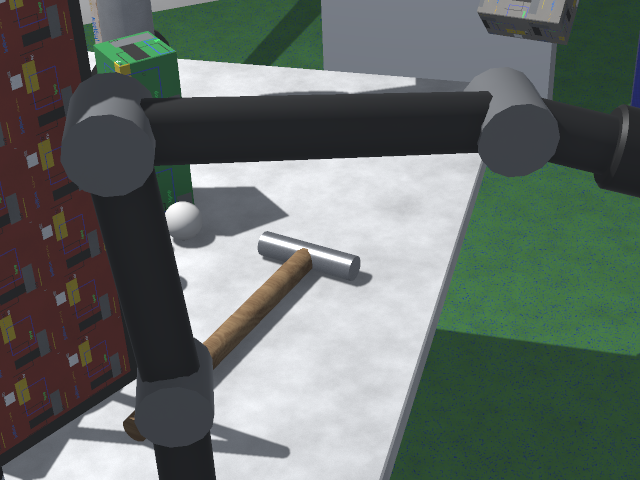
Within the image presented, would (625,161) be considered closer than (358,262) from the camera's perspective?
Yes

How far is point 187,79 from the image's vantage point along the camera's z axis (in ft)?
5.176

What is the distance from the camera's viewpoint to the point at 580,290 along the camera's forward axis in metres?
2.155

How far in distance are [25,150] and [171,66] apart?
48.2 centimetres

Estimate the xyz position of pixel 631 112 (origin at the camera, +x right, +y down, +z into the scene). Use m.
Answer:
(0.206, -0.084, 0.727)

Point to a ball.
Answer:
[183,220]

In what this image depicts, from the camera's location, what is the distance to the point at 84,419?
0.976m

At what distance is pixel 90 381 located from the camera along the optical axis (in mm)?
814

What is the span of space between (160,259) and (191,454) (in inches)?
6.47

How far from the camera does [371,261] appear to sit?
1168 mm

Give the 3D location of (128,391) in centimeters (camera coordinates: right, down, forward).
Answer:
(-17.5, 13.9, 100.5)

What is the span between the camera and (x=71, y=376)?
797 mm

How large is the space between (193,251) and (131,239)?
523 mm

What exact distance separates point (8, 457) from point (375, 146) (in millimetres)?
343

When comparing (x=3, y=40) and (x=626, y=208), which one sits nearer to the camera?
(x=3, y=40)

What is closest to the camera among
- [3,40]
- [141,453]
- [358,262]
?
[3,40]

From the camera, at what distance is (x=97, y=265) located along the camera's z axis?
77.9 centimetres

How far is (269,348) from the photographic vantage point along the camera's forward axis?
1050 millimetres
